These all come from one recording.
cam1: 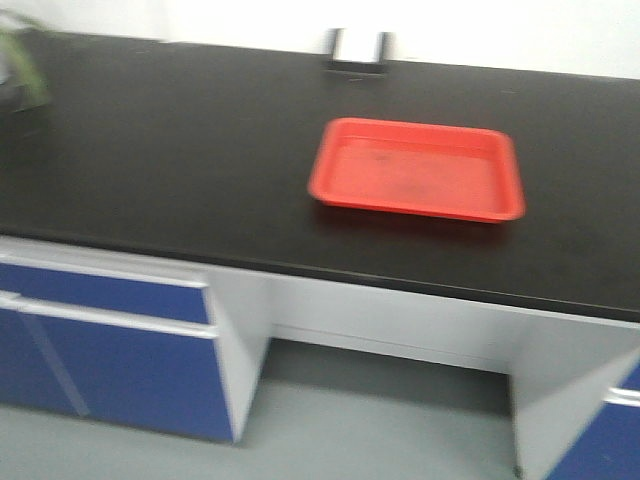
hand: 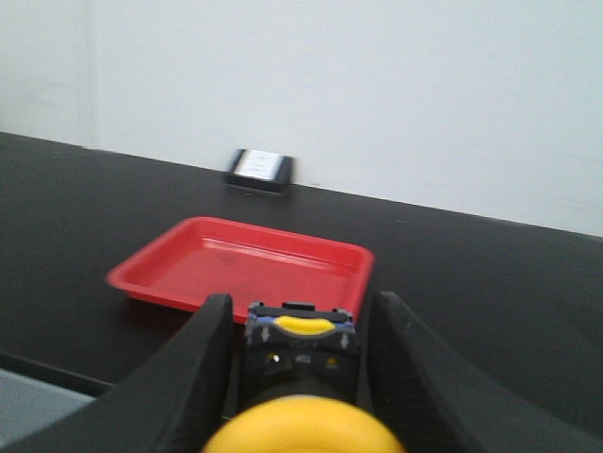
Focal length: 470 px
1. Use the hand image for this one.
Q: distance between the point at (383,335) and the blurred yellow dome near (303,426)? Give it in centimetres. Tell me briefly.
I get 3.1 centimetres.
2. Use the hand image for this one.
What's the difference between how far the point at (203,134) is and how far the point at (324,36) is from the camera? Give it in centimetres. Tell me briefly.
18.0 centimetres behind.
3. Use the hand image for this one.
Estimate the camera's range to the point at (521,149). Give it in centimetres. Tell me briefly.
About 100.3 centimetres.
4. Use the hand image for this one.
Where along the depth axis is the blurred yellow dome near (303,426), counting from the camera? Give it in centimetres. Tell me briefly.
7.9 centimetres from the camera.
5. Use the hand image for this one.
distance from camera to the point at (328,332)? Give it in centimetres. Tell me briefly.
10.9 centimetres, roughly.
